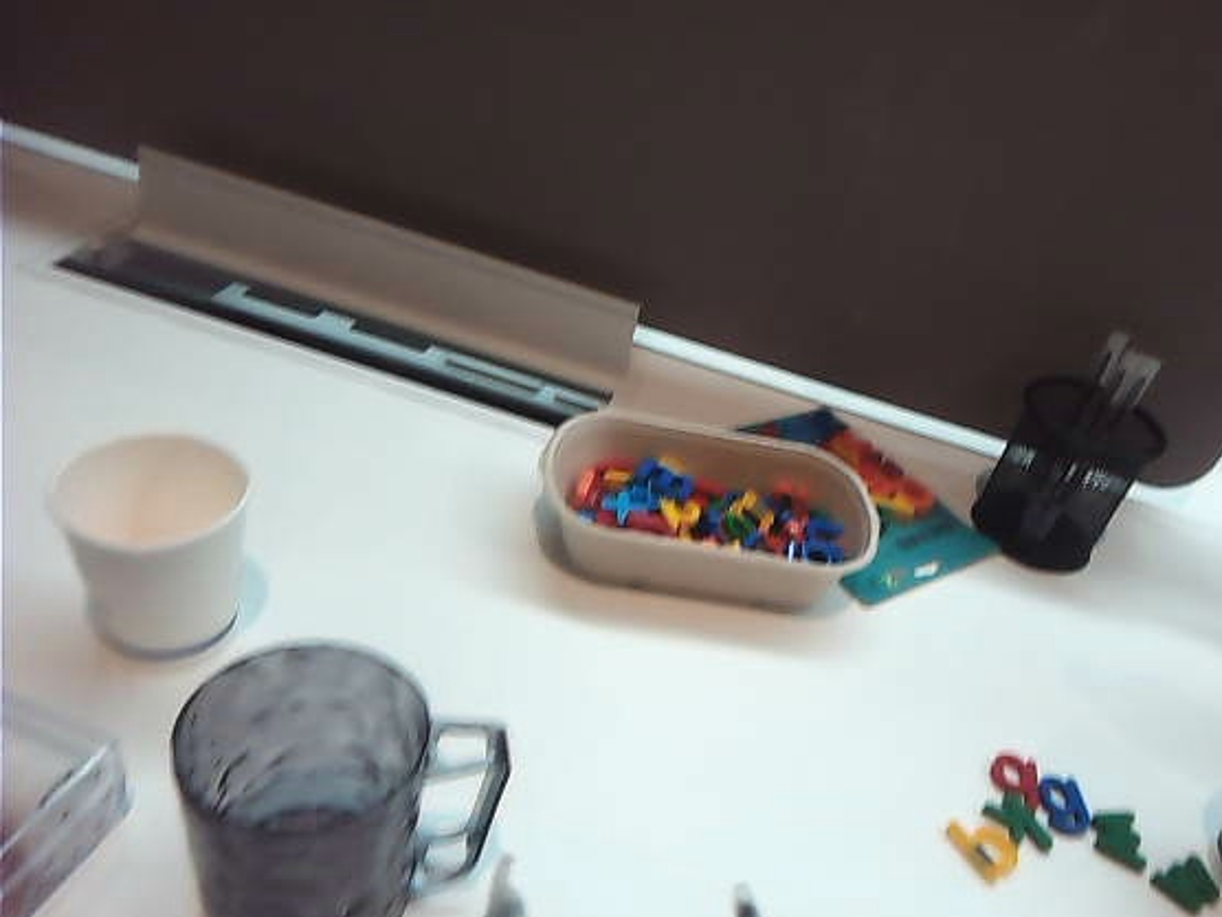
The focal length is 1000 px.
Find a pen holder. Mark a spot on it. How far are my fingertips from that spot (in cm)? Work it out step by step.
Where the fingertips would meet: at (622, 914), depth ≈ 9.6 cm
Pen holder: at (1067, 473), depth ≈ 61.6 cm
Ahead = object depth − fingertip depth = 61.6 − 9.6 = 52.0 cm
Right of the fingertips ≈ 22.5 cm
Down from the fingertips ≈ -6.8 cm
Distance = √(ahead² + right² + down²) = √(52.0² + 22.5² + (-6.8)²) = 57.1 cm
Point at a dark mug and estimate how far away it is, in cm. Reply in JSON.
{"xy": [300, 803], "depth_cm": 39.2}
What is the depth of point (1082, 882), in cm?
46.5
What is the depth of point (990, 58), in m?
0.58
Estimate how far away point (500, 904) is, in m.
0.39
